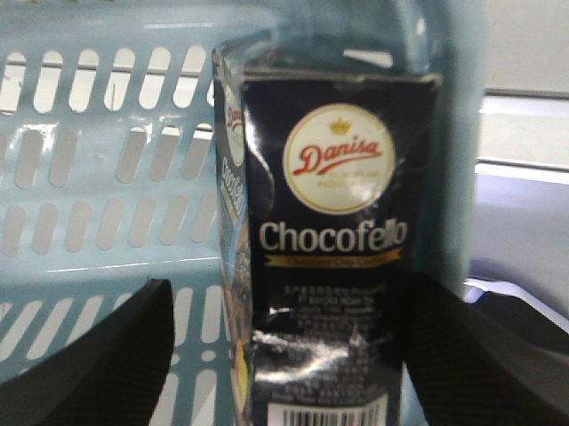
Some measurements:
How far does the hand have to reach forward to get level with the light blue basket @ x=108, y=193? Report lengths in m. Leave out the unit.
0.137
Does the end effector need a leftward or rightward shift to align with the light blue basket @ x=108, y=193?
left
